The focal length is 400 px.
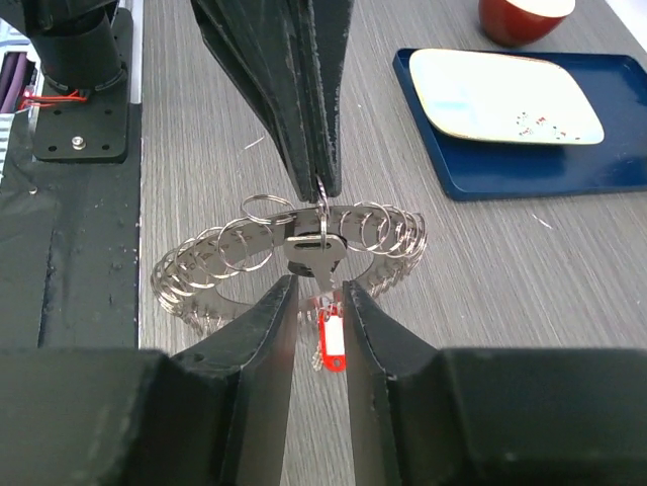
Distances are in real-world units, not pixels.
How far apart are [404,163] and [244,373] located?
1.171 feet

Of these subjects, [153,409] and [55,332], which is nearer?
[153,409]

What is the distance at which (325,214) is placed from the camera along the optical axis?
0.154 metres

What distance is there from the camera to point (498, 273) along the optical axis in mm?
351

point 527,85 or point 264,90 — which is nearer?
point 264,90

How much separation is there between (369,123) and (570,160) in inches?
9.09

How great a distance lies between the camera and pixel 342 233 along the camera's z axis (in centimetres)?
16.4

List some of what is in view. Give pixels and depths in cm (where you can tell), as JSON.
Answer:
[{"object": "red key", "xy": [328, 345], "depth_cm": 29.1}, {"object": "dark-headed key", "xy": [300, 268]}]

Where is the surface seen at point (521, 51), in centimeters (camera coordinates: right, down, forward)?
(26.1, -25.4, 52.1)

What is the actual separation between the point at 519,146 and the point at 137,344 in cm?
41.6

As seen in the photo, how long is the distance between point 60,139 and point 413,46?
398mm

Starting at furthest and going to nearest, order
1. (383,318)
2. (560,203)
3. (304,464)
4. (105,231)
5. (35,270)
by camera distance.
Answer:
(560,203)
(105,231)
(35,270)
(304,464)
(383,318)

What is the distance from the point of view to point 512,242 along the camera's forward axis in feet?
1.215

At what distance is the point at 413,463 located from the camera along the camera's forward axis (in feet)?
0.153

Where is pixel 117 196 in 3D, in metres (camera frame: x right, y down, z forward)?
(-0.168, -0.037, 0.319)

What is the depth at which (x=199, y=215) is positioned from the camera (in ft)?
1.065

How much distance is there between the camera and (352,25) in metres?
0.481

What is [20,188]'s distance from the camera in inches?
12.00
